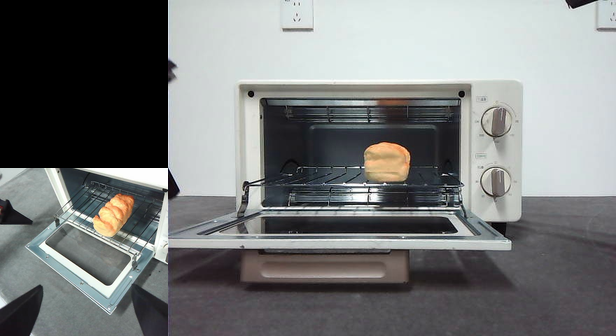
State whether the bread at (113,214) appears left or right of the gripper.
right

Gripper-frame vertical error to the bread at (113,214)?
up: 0.025m

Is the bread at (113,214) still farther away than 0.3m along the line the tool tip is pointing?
no

